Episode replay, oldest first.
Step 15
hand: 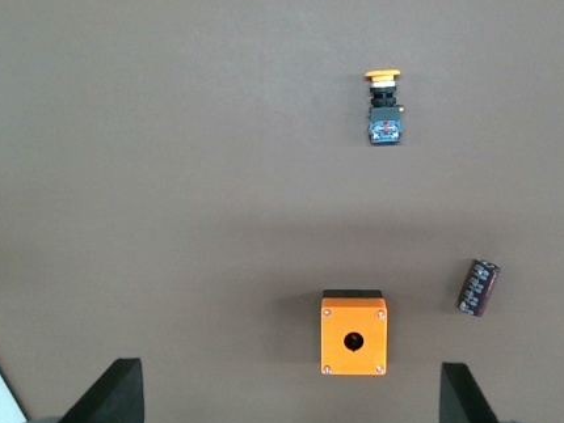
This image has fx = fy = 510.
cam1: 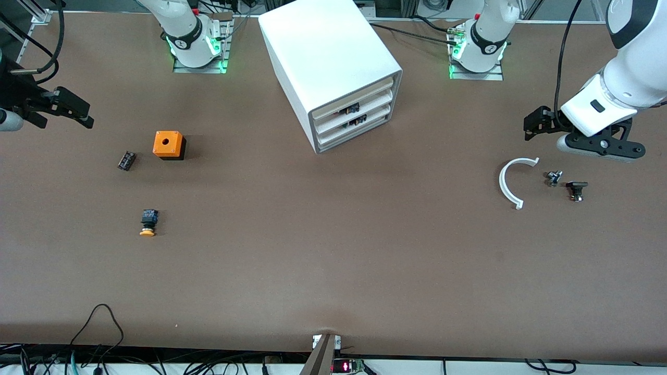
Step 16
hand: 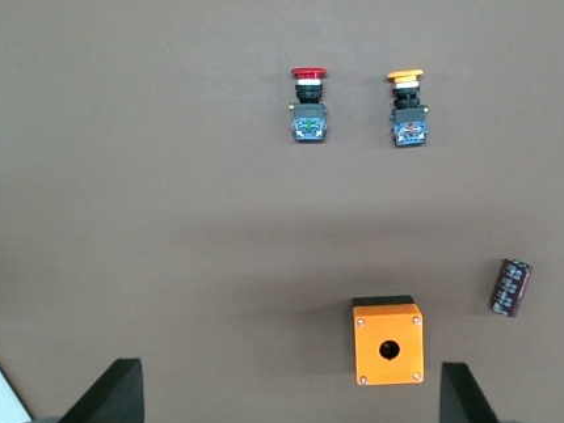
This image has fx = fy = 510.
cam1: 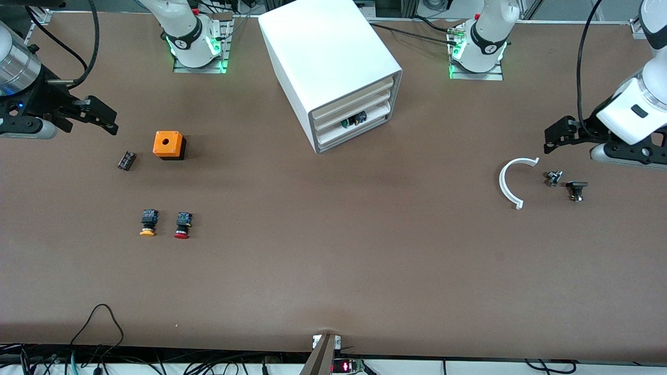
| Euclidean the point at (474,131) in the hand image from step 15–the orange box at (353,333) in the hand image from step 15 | 26.7 centimeters |
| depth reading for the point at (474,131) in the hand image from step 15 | 56.4 centimeters |
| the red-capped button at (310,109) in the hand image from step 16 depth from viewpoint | 53.7 centimeters |
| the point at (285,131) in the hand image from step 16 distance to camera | 57.2 centimeters |
